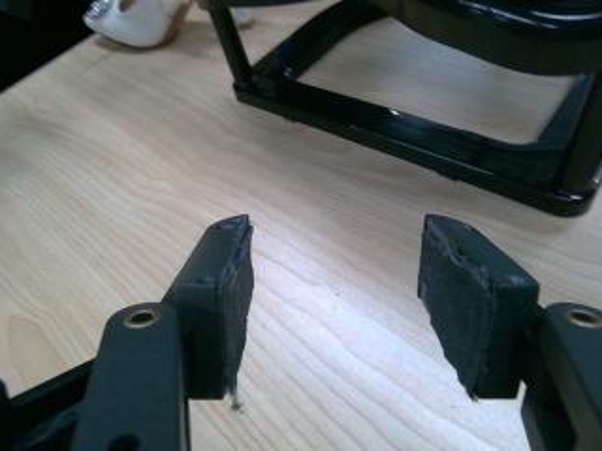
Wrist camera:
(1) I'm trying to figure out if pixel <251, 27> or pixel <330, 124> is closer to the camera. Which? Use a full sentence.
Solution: Of pixel <251, 27> and pixel <330, 124>, the shallower in depth is pixel <330, 124>.
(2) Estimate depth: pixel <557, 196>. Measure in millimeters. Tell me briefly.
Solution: Pixel <557, 196> appears at a camera distance of 204 mm.
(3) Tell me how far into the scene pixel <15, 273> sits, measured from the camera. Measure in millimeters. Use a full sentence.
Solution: The distance from the camera to pixel <15, 273> comes out to 282 mm.
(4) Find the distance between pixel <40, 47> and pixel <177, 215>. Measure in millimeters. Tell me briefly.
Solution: distance from pixel <40, 47> to pixel <177, 215> is roughly 449 mm
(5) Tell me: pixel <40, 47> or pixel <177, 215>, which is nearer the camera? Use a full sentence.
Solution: Of pixel <40, 47> and pixel <177, 215>, the one in front from the camera's view is pixel <177, 215>.
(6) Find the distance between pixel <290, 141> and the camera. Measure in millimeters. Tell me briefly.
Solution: The camera is separated from pixel <290, 141> by 297 mm.
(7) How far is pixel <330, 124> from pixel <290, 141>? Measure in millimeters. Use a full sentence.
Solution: The actual distance between pixel <330, 124> and pixel <290, 141> is close to 31 mm.
